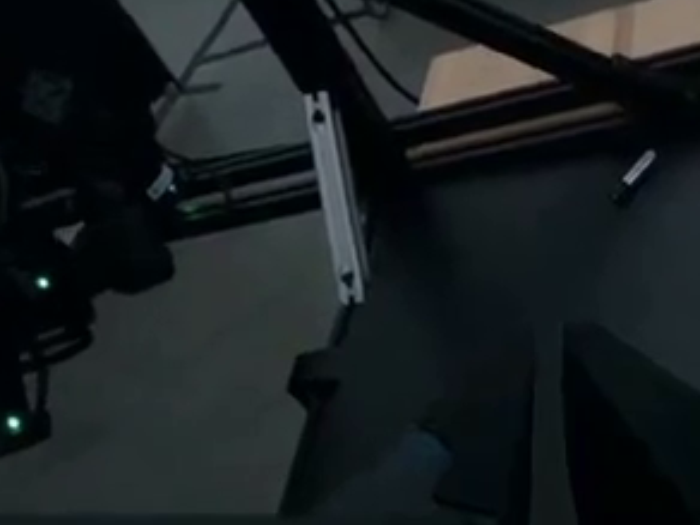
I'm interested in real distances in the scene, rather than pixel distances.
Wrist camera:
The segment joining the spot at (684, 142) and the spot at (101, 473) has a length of 168 cm.
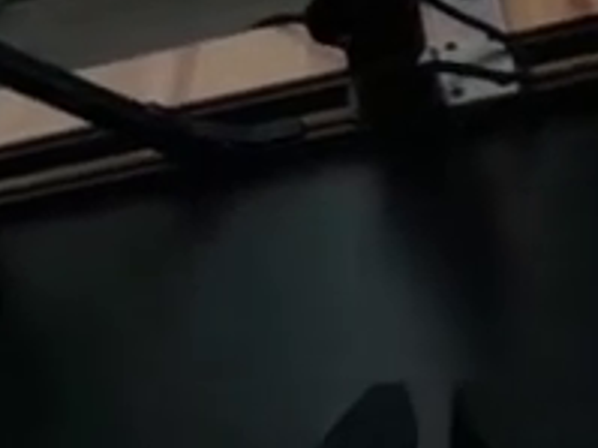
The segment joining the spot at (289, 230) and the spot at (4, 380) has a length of 20 cm.
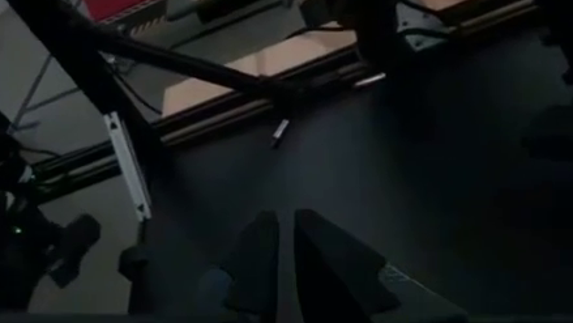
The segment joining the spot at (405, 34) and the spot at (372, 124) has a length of 14 cm.
